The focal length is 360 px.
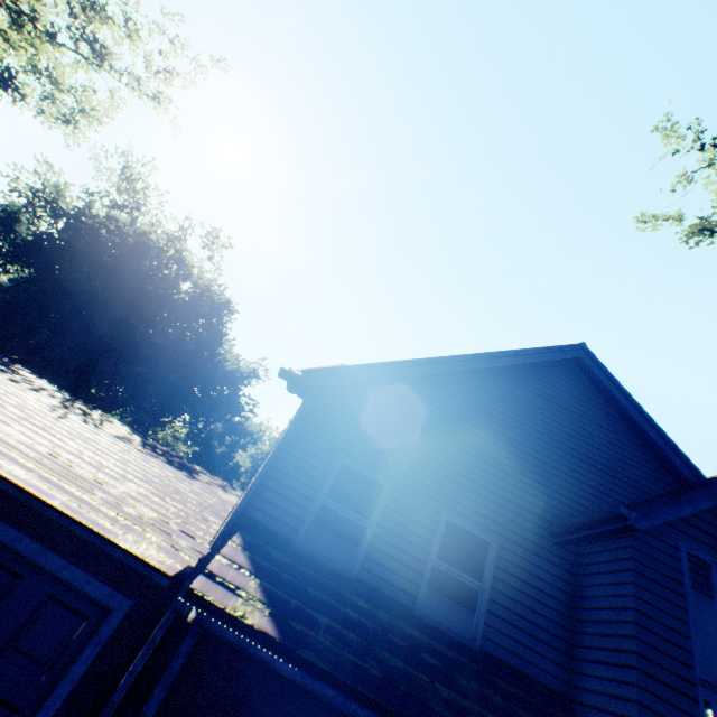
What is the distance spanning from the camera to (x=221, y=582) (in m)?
4.12

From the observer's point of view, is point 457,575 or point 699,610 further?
point 699,610

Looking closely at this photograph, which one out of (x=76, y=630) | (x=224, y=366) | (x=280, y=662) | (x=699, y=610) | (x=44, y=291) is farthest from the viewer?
(x=224, y=366)

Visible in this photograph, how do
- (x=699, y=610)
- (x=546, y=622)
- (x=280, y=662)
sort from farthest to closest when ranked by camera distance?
(x=699, y=610) > (x=546, y=622) > (x=280, y=662)

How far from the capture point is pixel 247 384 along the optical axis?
42.2 meters

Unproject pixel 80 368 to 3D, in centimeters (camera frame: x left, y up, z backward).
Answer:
(2463, -84, -3172)

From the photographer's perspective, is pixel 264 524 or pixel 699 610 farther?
pixel 699 610

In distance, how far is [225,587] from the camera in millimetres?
4078

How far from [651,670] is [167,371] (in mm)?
42306

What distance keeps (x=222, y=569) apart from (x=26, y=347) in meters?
36.0

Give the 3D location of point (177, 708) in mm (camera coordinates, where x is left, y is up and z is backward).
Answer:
(2121, -4105, -4203)

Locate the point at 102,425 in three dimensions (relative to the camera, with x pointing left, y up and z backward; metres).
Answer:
(6.54, -1.70, -9.16)

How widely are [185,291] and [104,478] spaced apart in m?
30.8

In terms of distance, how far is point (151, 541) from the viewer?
432cm

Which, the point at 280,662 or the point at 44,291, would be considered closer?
the point at 280,662

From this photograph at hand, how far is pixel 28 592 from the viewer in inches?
178

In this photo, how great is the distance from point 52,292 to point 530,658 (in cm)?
3468

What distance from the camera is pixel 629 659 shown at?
15.0 ft

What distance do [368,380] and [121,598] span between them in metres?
4.78

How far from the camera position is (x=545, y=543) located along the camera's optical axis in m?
6.25

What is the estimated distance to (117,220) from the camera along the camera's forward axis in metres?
28.6

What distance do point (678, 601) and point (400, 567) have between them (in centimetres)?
387

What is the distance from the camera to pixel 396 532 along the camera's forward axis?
582 cm
